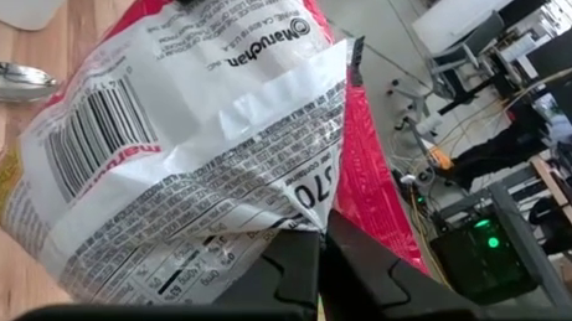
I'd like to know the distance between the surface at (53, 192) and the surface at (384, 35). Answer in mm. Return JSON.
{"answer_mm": 4915}
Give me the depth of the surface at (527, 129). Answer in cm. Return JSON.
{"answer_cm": 328.8}
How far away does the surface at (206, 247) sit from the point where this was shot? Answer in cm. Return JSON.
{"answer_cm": 9.0}
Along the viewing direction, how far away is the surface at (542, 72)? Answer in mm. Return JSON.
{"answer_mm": 2908}
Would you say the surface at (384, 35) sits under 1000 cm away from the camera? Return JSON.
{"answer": true}
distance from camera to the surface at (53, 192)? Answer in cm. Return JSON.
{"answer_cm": 9.9}
